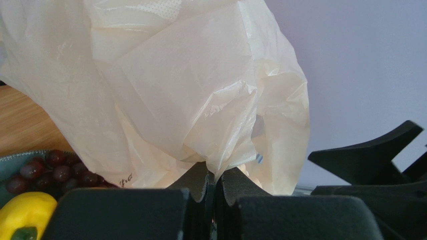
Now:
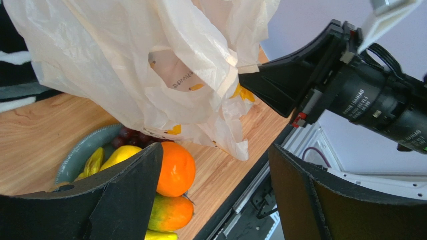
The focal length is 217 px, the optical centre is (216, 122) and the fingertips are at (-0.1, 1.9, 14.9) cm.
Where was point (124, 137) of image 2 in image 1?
[28, 178]
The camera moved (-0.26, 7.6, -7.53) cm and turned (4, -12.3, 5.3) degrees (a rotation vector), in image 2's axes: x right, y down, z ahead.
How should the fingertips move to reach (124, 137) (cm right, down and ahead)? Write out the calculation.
Match in image 1: (28, 178)
Lens distortion: small
Without the rotation = (28, 178) rotated by (-4, 12.3, -5.3) degrees = (100, 199)
Disparity in y = 199 - 137 = 62 px
Pixels from centre = 199 - 122 = 77 px
Depth = (focal length * move down - pixels from centre * move ahead) / disparity = (217 * 7.6 - 77 * (-7.53)) / 62 = (1649.2 - (-579.81)) / 62 = 2229.01 / 62 = 36.0 cm
Right of the camera = (x - centre x) * depth / focal length = (124 - 216) * 36.0 / 217 = -15.3 cm
Down from the camera = (y - centre y) * depth / focal length = (137 - 122) * 36.0 / 217 = 2.5 cm
From the fingertips = (right, down, depth) - fingertips = (-15.3, 2.5, 36.0) - (-0.1, 1.9, 14.9) = (-15.2, 0.6, 21.1) cm
Between the fingers? no
